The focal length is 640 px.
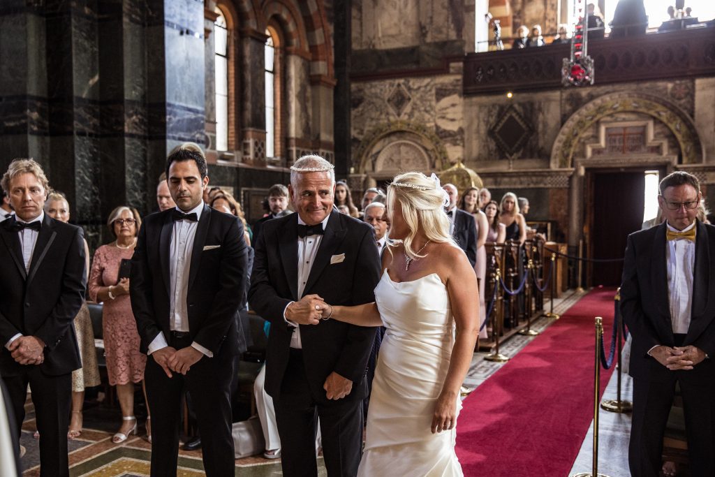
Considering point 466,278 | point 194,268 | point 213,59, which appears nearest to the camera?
point 466,278

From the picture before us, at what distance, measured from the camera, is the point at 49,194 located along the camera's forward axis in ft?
16.6

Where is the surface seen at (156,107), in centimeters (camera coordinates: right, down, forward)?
(-211, -137, 675)

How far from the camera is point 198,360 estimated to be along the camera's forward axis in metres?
3.17

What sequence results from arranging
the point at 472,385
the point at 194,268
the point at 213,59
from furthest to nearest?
the point at 213,59, the point at 472,385, the point at 194,268

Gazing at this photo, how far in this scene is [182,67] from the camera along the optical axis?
690cm

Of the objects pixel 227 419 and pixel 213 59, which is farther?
pixel 213 59

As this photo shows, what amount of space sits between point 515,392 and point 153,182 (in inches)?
168

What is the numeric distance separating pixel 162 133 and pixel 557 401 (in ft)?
15.4

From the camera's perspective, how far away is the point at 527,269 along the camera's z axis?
8797 millimetres

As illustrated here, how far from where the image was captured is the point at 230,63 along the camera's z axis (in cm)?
1271

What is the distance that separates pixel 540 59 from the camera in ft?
46.4

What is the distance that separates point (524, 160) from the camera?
1438 cm

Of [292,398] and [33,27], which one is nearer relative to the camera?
[292,398]

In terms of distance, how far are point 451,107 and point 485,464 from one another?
459 inches

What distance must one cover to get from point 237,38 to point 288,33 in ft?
5.88

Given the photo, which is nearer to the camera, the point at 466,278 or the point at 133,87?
the point at 466,278

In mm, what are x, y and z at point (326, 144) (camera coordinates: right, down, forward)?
(-746, -2247, 15484)

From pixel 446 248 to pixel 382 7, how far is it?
559 inches

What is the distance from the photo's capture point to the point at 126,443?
4.61 m

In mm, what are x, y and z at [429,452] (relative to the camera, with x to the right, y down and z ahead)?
(281, 830, 2504)

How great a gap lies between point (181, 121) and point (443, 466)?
17.6ft

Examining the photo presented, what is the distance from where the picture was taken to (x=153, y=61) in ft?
22.2
